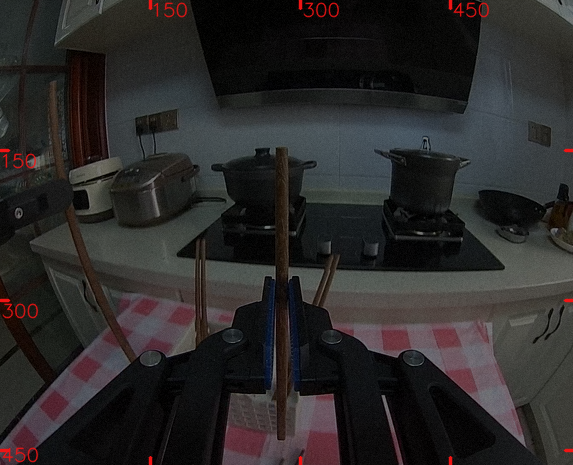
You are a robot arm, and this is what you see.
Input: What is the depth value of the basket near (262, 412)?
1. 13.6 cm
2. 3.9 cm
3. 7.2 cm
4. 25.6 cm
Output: 4. 25.6 cm
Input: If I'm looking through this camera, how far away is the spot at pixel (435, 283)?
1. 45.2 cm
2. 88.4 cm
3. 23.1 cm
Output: 1. 45.2 cm
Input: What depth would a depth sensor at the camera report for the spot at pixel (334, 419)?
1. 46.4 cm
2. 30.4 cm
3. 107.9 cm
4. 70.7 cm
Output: 2. 30.4 cm
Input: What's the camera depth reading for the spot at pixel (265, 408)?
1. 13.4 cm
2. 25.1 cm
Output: 2. 25.1 cm
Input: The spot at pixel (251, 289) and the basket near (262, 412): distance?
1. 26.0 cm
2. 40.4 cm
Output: 1. 26.0 cm
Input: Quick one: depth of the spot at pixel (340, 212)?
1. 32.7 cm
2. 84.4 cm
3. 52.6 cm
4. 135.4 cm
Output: 2. 84.4 cm
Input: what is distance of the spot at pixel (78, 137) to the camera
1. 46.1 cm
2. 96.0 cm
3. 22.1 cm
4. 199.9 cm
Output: 2. 96.0 cm
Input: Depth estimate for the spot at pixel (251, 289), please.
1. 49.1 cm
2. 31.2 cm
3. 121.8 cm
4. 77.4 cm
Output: 1. 49.1 cm
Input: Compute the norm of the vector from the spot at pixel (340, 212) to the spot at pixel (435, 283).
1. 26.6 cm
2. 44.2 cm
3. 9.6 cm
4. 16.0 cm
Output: 2. 44.2 cm
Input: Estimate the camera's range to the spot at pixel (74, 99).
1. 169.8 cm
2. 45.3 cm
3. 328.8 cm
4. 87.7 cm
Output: 4. 87.7 cm
